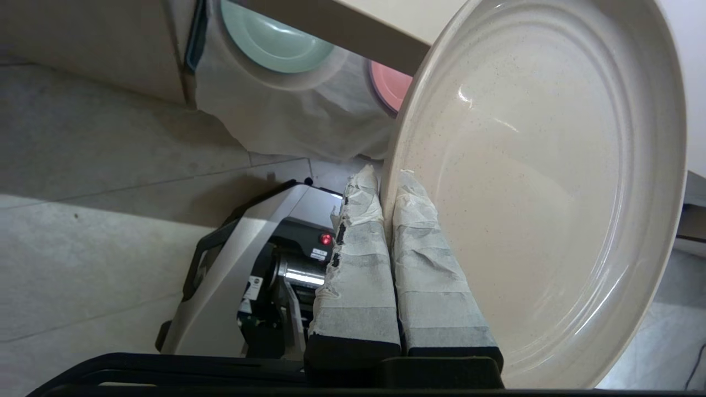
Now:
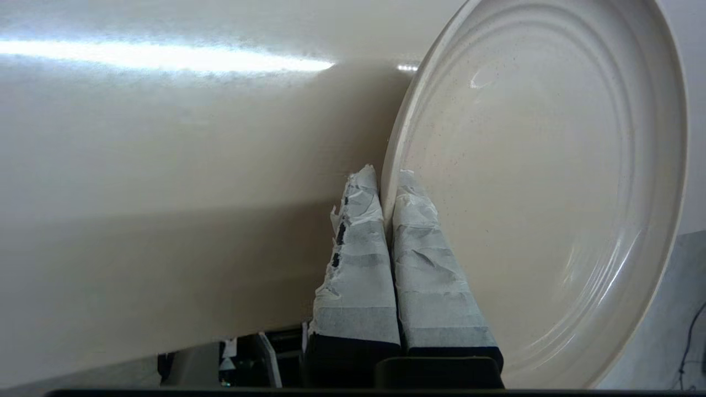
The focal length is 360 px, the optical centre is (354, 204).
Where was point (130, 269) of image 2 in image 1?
out of view
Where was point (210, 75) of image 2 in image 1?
out of view
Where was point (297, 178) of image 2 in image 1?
out of view
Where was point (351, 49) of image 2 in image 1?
out of view
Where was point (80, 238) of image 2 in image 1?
out of view
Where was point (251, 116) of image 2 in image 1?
out of view
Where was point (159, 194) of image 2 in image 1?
out of view
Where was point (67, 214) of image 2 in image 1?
out of view
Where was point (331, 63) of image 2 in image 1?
out of view
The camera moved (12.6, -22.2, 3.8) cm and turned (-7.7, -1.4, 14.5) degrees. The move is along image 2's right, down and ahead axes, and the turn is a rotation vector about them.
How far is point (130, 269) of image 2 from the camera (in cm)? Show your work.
In image 1: out of view, so can't triangulate
Estimated depth: about 17.0 cm
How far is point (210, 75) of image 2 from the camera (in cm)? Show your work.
In image 1: out of view, so can't triangulate
Estimated depth: about 17.2 cm
